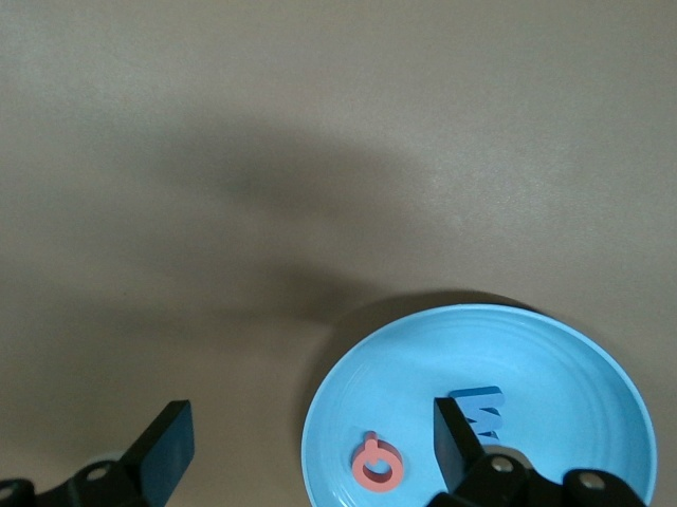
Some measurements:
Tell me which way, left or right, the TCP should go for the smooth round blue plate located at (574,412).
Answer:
right
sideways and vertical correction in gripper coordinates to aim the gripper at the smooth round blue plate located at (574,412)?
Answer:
150 mm to the right, then 42 mm down
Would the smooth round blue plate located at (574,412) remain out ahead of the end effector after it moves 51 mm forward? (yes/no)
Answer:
yes
